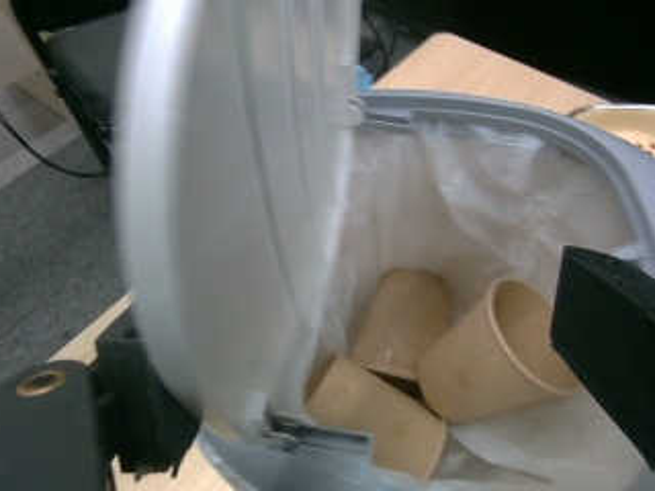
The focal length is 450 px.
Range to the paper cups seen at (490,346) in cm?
about 23.8 centimetres
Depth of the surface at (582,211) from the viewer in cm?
about 22.4 centimetres
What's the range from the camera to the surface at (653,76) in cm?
about 107.9 centimetres
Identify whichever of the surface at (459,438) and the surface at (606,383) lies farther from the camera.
the surface at (459,438)
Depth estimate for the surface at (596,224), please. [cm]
about 21.6 centimetres
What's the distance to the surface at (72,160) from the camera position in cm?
about 141.7 centimetres
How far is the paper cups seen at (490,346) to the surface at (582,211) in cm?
about 8.6 centimetres
